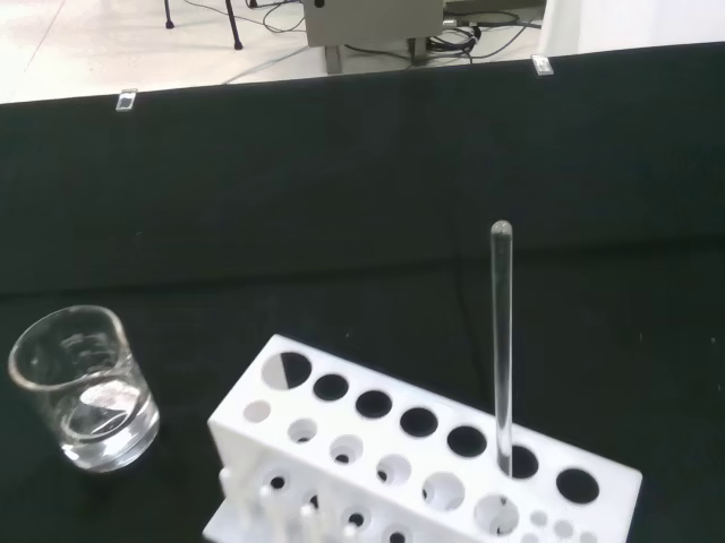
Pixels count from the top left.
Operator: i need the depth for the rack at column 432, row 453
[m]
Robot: 0.37 meters.
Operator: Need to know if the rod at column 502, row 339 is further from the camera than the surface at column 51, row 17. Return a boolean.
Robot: False
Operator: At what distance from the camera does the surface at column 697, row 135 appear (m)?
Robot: 0.72 meters.
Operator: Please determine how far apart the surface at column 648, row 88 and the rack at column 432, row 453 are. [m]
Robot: 0.59 meters.
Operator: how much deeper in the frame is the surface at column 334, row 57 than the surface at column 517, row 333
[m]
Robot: 1.85 meters.
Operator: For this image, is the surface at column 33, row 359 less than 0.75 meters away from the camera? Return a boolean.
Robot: True
